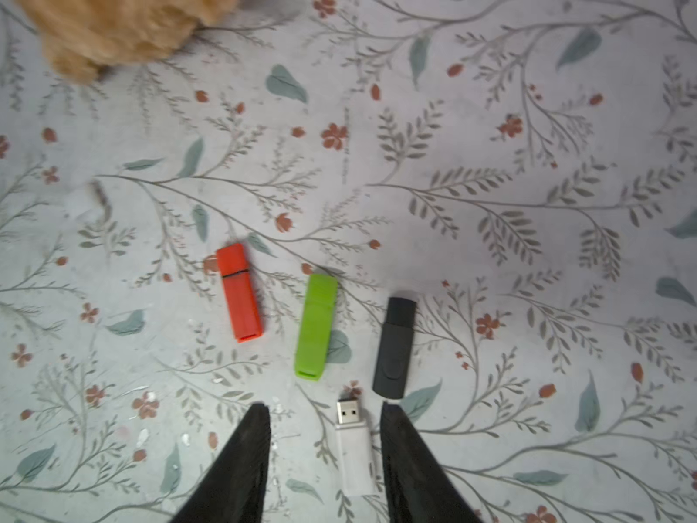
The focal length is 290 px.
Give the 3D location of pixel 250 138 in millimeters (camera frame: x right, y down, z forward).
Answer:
(-65, -76, 187)

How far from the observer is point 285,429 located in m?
0.181

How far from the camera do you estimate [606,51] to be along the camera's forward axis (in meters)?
0.191

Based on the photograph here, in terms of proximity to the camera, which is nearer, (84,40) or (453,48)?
(84,40)

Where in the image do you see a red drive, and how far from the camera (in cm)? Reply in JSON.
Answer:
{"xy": [240, 293], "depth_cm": 17.6}

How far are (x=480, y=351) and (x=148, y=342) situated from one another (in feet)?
0.687

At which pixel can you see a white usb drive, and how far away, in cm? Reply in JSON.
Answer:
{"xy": [356, 449], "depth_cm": 17.3}

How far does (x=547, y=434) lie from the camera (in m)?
0.182

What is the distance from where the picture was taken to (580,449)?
7.15 inches

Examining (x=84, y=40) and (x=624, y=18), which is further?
(x=624, y=18)

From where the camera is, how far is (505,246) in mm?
186

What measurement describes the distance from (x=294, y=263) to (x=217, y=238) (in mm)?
54

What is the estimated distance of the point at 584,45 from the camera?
0.191 meters

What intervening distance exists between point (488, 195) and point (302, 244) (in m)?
0.118

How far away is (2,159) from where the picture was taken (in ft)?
0.605

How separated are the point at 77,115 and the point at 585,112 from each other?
0.333 metres

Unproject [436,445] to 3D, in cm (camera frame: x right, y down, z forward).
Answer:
(5.2, 10.2, 18.1)

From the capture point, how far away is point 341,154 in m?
0.187
